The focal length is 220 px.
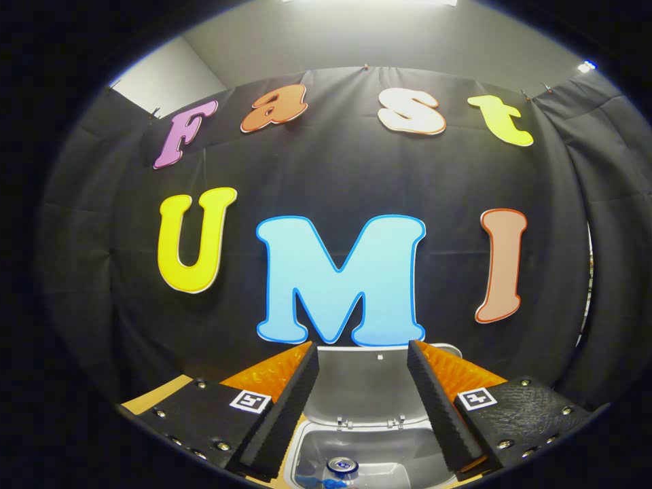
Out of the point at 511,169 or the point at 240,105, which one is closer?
the point at 511,169

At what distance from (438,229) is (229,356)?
61.7 cm

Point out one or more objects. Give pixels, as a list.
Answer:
- bin [311, 439]
- open lid [363, 384]
- pop can [341, 466]

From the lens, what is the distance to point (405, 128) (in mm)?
428

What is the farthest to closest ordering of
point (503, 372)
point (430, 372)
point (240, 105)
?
point (240, 105), point (503, 372), point (430, 372)

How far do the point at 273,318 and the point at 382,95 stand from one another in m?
0.692

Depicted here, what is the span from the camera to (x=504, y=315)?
13.98 inches

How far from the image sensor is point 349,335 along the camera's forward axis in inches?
15.15

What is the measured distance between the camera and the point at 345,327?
0.386 meters

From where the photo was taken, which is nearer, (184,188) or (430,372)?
(430,372)

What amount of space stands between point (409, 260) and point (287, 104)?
1.897ft

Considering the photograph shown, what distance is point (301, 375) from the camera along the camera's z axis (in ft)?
0.333

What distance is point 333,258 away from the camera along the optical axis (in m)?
0.408

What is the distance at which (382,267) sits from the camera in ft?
1.267

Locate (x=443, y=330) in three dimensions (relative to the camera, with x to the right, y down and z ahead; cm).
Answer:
(24.1, 20.7, 37.3)

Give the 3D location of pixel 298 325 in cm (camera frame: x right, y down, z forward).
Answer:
(-6.0, 18.2, 40.5)

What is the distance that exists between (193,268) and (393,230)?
0.481 m

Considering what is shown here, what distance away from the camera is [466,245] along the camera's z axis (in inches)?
14.72
